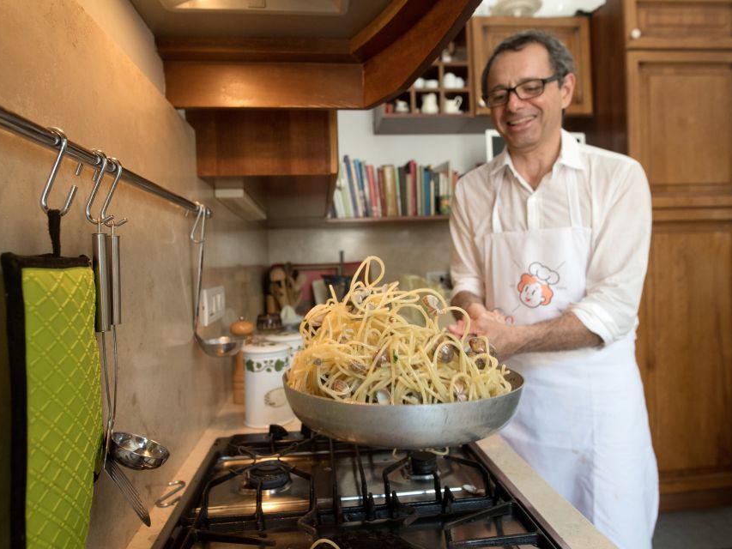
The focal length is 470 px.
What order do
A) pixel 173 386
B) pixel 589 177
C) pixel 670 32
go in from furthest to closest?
pixel 670 32
pixel 589 177
pixel 173 386

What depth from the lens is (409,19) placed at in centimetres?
69

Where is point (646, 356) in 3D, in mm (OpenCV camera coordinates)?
(1277, 373, 2158)

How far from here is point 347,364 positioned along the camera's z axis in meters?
0.60

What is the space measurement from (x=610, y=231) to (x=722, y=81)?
1.55 metres

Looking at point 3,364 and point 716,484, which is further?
point 716,484

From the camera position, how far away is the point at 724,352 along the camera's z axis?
220 centimetres

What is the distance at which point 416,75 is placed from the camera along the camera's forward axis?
0.74m

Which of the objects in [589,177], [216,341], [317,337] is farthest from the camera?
[589,177]

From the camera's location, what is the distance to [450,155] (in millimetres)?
2606

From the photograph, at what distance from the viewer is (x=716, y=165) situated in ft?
7.11

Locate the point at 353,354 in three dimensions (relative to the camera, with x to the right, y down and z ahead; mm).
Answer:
(-16, 102, 605)

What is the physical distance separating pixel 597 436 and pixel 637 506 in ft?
0.65

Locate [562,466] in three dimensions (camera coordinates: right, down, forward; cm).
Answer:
(52, 50, 124)

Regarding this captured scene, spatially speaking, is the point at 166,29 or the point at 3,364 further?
the point at 166,29

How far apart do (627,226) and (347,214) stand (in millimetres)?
1352

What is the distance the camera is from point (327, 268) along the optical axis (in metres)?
2.58

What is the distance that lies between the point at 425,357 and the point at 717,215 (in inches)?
87.2

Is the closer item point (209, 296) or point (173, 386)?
point (173, 386)

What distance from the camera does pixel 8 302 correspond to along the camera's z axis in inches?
12.8

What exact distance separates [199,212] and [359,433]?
0.60m

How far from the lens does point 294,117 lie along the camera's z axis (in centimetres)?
104

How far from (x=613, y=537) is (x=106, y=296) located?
4.15 feet
